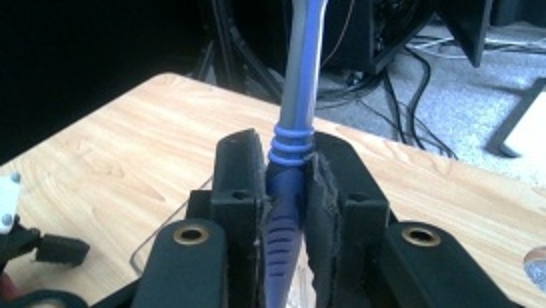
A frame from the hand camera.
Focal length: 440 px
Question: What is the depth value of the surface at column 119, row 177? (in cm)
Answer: 46.9 cm.

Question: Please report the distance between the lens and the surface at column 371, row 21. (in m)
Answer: 1.560 m.

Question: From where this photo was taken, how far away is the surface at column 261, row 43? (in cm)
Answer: 159.3 cm.

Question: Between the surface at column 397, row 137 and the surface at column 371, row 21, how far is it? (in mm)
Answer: 431 mm.

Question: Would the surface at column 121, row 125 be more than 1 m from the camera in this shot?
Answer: No.

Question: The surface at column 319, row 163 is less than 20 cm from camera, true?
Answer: Yes.

